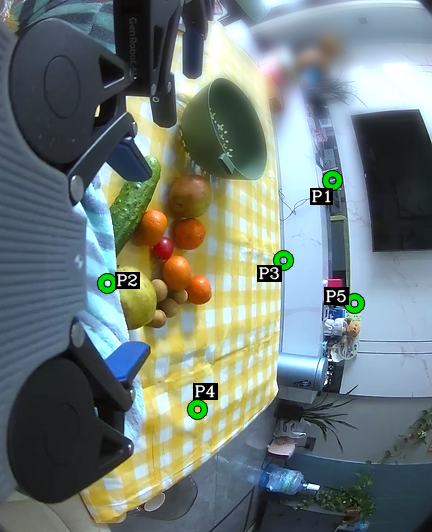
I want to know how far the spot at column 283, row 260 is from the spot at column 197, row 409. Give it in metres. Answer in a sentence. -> It's about 1.62 m.
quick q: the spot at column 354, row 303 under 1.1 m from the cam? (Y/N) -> N
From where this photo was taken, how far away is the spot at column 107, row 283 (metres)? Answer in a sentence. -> I'd say 0.19 m.
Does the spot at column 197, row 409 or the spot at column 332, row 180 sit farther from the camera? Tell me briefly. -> The spot at column 332, row 180, by depth.
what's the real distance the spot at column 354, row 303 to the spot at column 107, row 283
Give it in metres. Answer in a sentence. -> My estimate is 2.02 m.
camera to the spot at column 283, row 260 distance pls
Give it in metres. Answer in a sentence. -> It's roughly 1.87 m from the lens.
